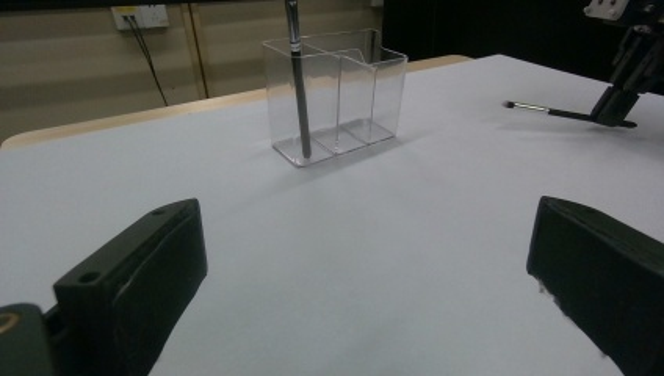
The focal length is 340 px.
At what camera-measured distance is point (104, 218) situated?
254mm

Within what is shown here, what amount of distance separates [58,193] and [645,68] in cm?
56.3

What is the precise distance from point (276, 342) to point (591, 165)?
1.116 feet

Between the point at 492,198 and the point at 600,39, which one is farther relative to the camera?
the point at 600,39

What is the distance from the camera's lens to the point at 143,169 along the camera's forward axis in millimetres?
310

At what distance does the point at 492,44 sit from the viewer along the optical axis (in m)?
1.25

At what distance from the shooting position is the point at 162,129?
0.38 meters

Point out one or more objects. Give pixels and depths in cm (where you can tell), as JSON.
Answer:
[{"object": "dark pen", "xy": [299, 86], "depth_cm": 27.1}, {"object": "thin dark brush", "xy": [548, 112], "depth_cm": 40.8}, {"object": "clear plastic organizer", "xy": [368, 86]}]

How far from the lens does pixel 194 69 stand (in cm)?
139.5

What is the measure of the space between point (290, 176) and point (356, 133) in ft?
0.26

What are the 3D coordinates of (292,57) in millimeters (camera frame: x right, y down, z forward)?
(-31, -100, 258)

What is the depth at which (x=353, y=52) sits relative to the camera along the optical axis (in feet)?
1.13

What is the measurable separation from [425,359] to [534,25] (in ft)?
4.12

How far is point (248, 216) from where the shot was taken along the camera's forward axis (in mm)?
259

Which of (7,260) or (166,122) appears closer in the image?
(7,260)

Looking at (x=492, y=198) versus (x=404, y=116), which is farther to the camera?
(x=404, y=116)

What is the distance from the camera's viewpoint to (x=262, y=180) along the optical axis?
300 millimetres

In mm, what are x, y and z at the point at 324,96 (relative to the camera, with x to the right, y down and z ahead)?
(-7, -78, 288)
